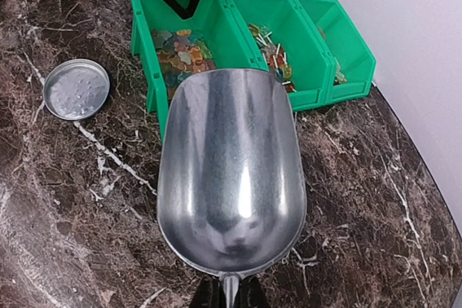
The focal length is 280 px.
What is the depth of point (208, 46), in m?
0.377
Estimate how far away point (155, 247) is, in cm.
28.2
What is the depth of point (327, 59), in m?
0.358
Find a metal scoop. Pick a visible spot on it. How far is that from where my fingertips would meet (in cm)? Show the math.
Where the fingertips would meet: at (228, 287), depth ~ 9.4 cm
Metal scoop: at (231, 162), depth ~ 10.5 cm
Forward = object depth - fingertip depth = 10.5 - 9.4 = 1.1 cm
Right of the fingertips ~ 0.1 cm
Down from the fingertips ~ -4.6 cm
Straight-line distance = sqrt(forward**2 + right**2 + down**2) = sqrt(1.1**2 + 0.1**2 + (-4.6)**2) = 4.7 cm
